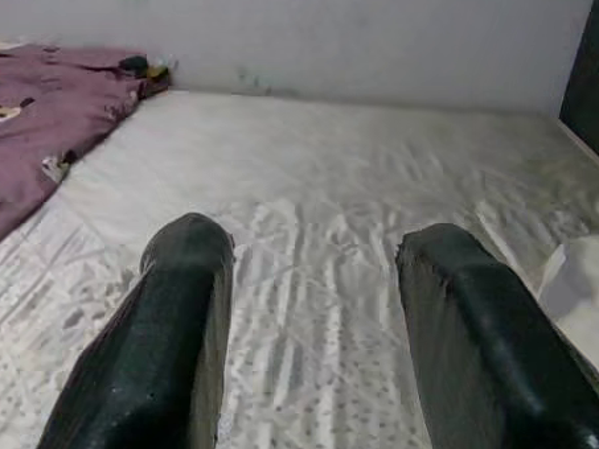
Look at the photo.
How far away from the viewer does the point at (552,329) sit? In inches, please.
Depth: 2.7 inches.
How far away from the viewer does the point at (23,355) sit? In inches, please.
Depth: 23.5 inches.
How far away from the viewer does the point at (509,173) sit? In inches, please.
Depth: 43.3 inches.
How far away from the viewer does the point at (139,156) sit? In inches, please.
Depth: 42.0 inches.
